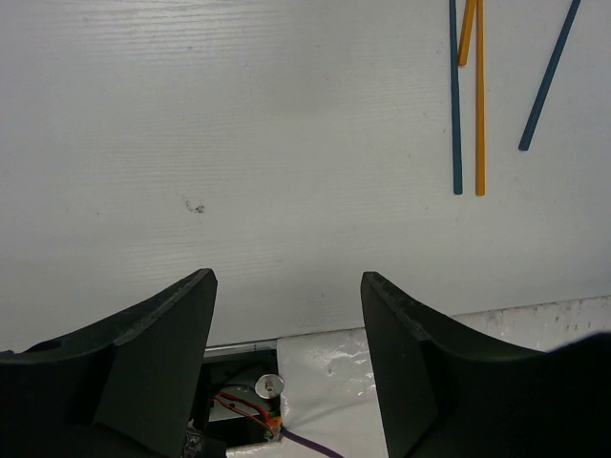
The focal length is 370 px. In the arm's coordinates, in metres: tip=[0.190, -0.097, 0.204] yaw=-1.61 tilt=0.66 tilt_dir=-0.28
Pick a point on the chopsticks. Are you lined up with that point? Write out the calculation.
Chopsticks: at (479, 95)
Going straight down, the gripper lands at: (256, 201)
Offset right in the picture: about 0.202 m
Offset up in the picture: about 0.094 m
Picture right, in the arm's axes = (cos(yaw), sin(yaw)) = (cos(-1.61), sin(-1.61)) = (-0.039, -0.999)
Picture up, in the arm's axes = (-sin(yaw), cos(yaw)) = (0.999, -0.039)
Move = offset right * picture right + offset up * picture up = 0.202 * (-0.039, -0.999) + 0.094 * (0.999, -0.039) = (0.086, -0.205) m
Target = tip + move = (0.190, -0.097) + (0.086, -0.205) = (0.276, -0.302) m
Length of the move = sqrt(0.086^2 + (-0.205)^2) = 0.222 m
Lined up (within 0.02 m)? 0.222 >= 0.02, so no
